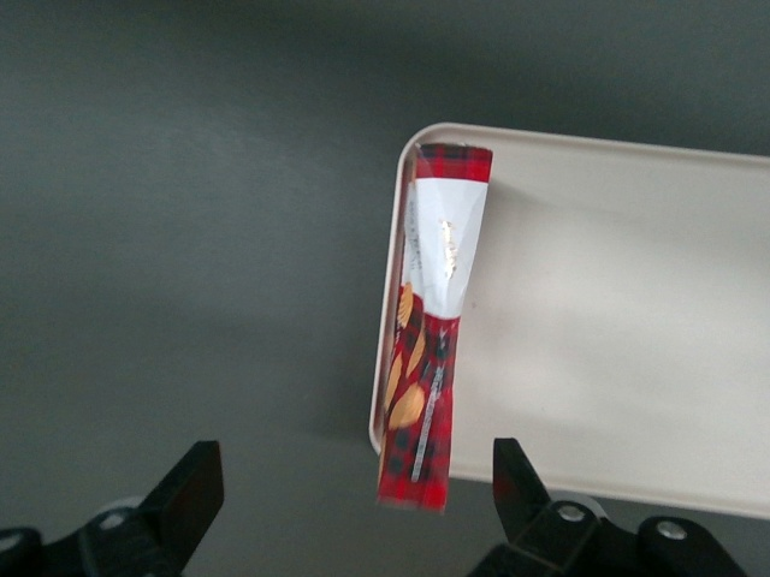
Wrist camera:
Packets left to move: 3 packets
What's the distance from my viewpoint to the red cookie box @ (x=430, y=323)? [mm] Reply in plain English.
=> Roughly 256mm from the viewpoint.
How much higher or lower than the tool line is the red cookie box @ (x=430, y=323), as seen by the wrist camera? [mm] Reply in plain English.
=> 21mm up.
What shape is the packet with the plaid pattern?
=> Long and narrow
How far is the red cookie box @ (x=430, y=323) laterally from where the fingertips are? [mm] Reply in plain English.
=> For the red cookie box @ (x=430, y=323): 35mm to the right.
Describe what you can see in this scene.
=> A long red plaid and white packet lies across the left end of an off-white tray, with its lower end sticking out past the edge. The tray sits on a plain dark grey surface and runs out of view on the right. Two black gripper fingers show at the bottom of the picture.
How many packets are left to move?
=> 3 packets
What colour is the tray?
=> Off-white
